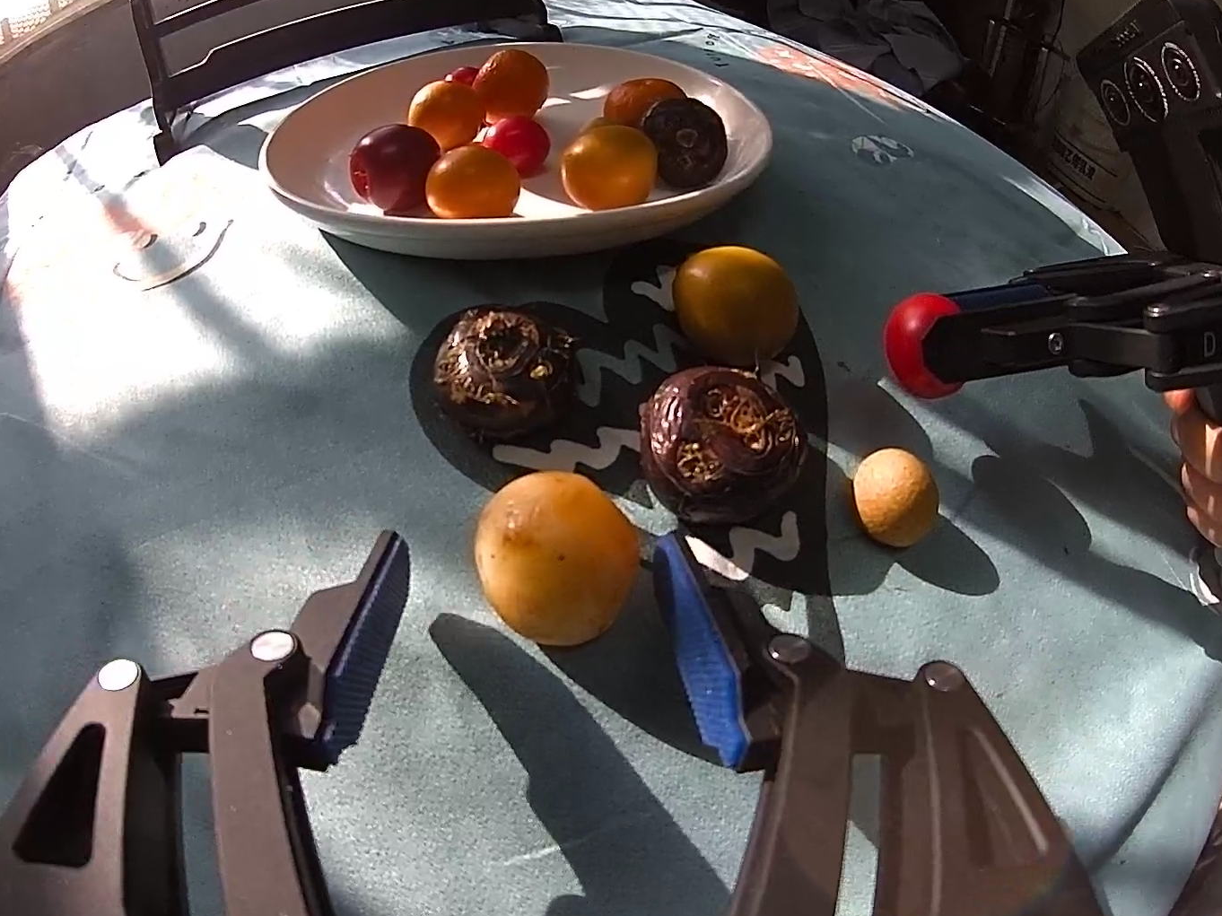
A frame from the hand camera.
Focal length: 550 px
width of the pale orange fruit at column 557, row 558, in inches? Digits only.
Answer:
1.4
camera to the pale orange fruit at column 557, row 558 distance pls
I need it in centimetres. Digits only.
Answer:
10.3
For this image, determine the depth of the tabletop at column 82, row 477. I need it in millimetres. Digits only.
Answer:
146
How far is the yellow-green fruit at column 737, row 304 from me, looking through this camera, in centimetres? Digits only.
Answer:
15.7
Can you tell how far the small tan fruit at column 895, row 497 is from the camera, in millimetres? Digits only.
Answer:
121
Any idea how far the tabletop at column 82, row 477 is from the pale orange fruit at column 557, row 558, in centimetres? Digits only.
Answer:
17.0
